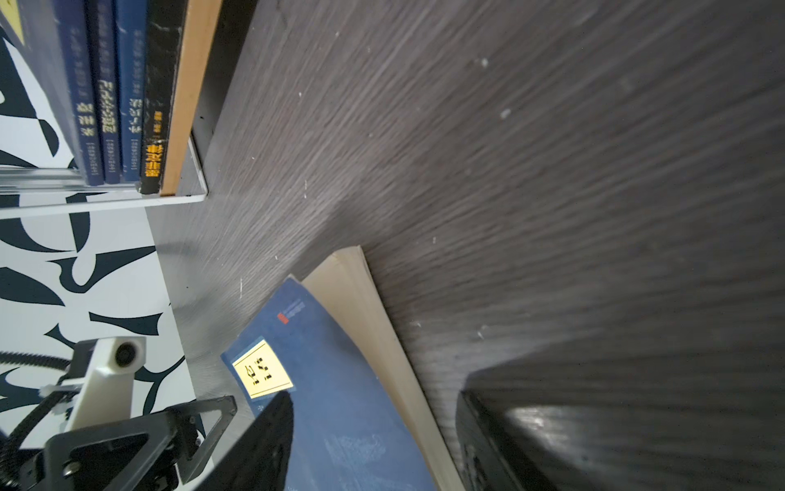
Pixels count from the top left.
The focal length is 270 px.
Q: Align with the black book at [156, 145]: left or right?
A: The black book at [156, 145] lies to the gripper's left.
Q: what's the side-to-side gap from the fingers to the yellow label at [260, 370]
A: The off-center distance of the yellow label at [260, 370] from the gripper centerline is 2.9 inches left.
Q: How far is it from the fingertips to the navy book at [355, 449]?
A: Straight-line range from the fingertips to the navy book at [355, 449]: 1.7 inches.
